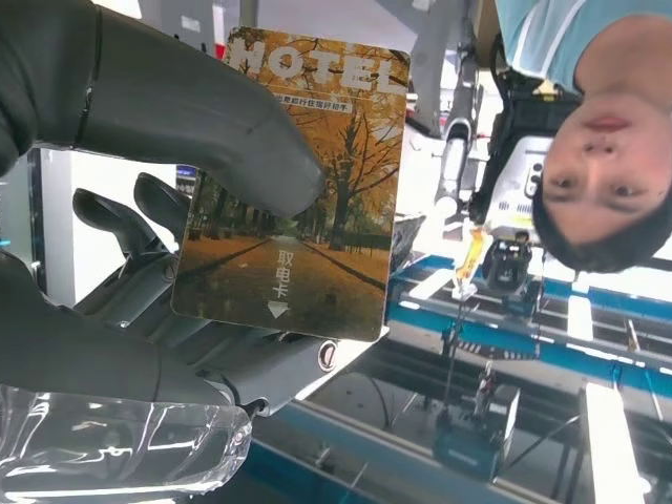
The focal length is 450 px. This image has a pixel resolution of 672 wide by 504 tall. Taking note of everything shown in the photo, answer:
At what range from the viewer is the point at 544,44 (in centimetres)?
66.0

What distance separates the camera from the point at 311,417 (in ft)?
7.929

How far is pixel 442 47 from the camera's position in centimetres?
322.2

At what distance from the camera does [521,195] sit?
5.712 feet

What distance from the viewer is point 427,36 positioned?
3206 mm

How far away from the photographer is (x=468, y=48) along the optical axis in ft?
5.978

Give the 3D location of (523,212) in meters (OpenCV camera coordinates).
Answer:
(0.699, -0.147, 1.753)

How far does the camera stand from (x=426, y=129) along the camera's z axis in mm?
3387

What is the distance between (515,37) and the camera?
691mm

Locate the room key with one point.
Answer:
(321, 273)
